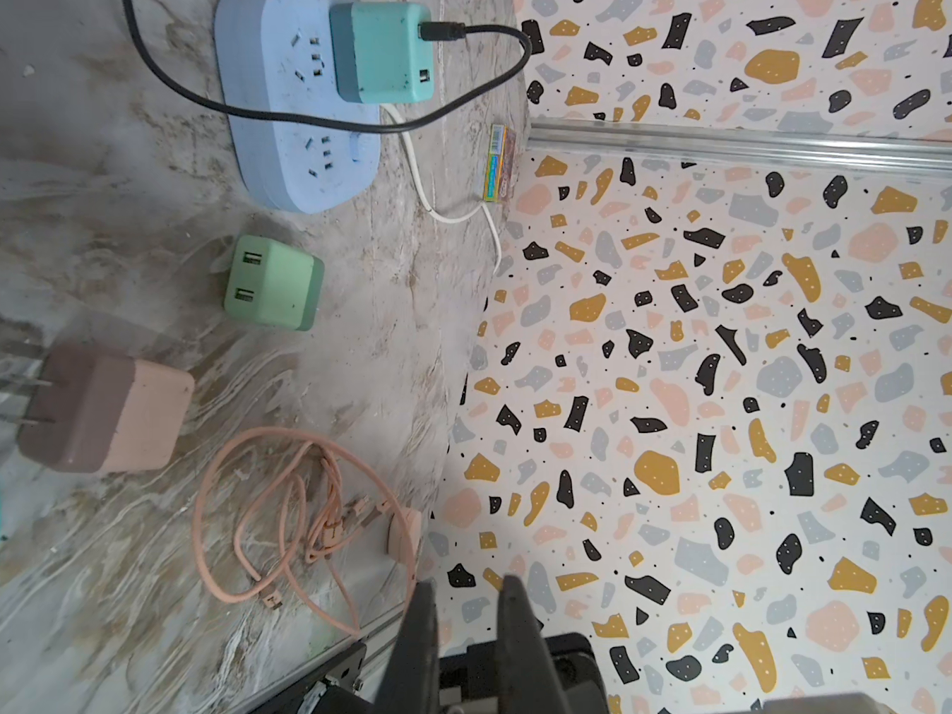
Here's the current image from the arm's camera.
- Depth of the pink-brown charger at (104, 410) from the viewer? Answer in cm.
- That's 16.9 cm.
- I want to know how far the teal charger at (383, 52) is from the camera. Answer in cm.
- The teal charger at (383, 52) sits about 23.2 cm away.
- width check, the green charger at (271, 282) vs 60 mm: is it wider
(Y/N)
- N
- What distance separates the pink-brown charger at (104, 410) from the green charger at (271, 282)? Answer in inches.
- roughly 3.6 in
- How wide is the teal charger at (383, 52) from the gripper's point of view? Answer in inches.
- Roughly 2.0 in.
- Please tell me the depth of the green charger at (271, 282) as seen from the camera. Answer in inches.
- It's about 9.5 in away.
